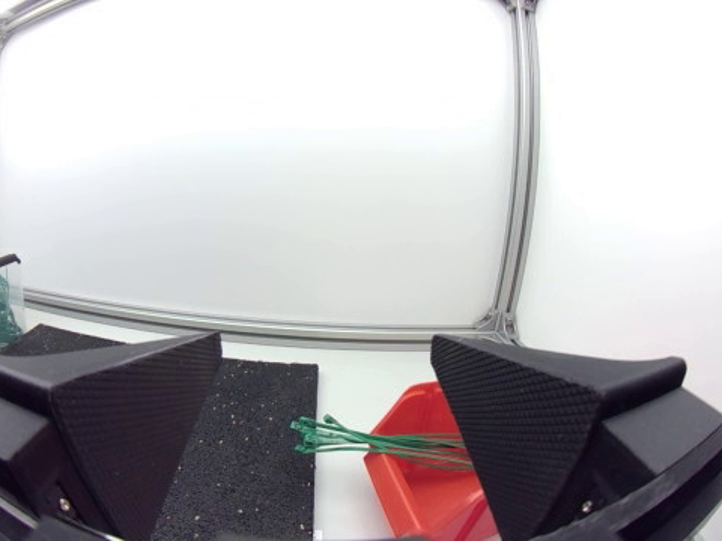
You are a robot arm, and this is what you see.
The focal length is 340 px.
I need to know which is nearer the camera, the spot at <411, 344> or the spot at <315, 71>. The spot at <315, 71>.
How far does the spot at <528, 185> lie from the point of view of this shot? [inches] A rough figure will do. 23 inches.
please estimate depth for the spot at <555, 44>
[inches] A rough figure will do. 17 inches.
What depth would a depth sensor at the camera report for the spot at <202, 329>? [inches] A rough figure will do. 24 inches.
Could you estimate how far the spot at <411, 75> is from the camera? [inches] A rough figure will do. 22 inches.
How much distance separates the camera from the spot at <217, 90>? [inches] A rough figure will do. 21 inches.
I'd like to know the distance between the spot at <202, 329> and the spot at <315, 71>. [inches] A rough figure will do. 21 inches.
